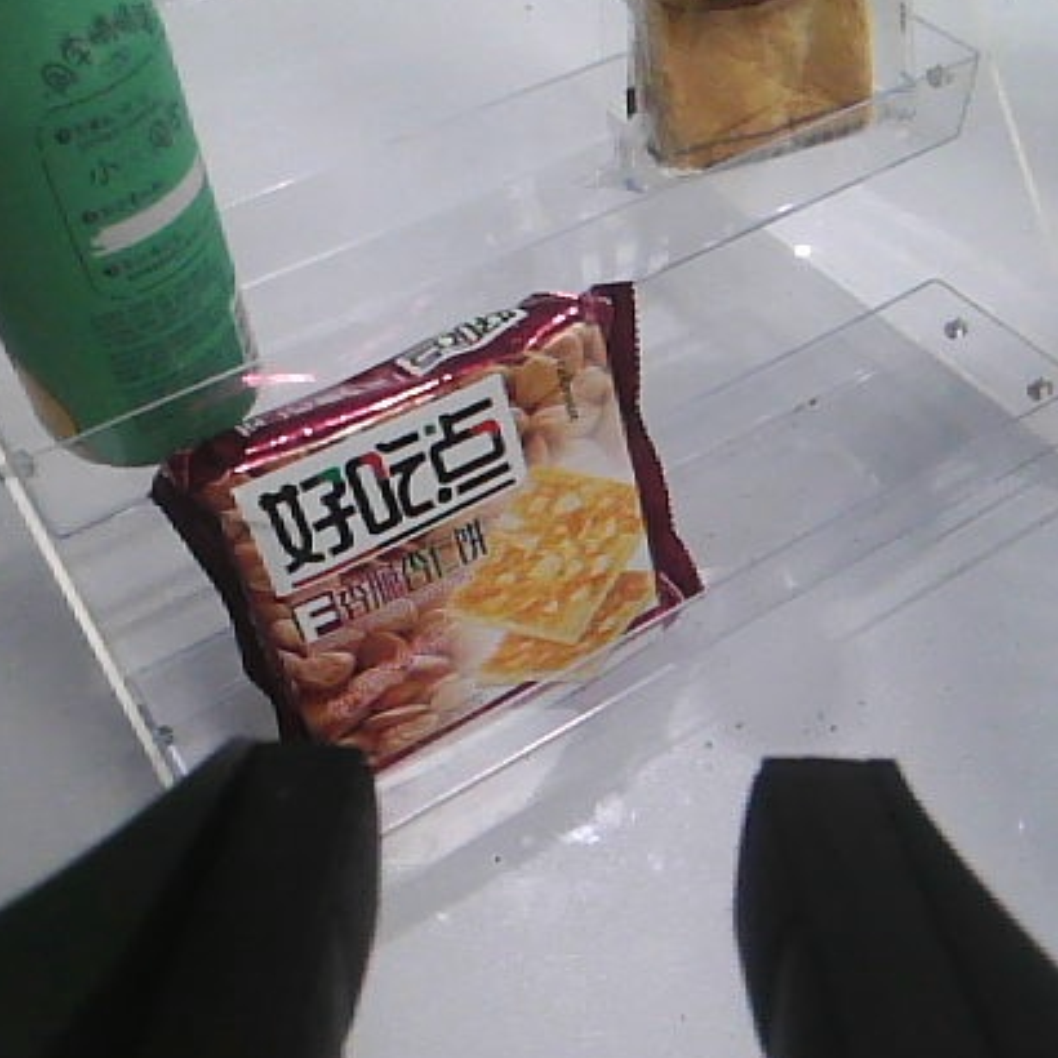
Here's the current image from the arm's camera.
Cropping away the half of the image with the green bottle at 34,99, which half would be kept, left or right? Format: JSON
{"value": "right"}
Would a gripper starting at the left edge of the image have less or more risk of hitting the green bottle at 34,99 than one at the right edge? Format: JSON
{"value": "more"}
